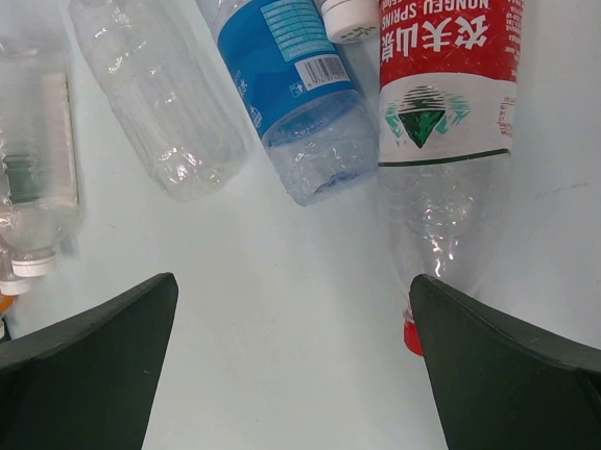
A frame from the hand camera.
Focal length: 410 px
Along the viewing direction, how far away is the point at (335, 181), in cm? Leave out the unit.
22.6

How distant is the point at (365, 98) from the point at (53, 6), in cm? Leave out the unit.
35.3

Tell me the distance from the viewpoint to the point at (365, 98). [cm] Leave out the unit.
24.7

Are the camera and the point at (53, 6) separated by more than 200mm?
Yes

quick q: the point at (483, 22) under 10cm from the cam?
No

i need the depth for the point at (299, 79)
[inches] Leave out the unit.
8.3

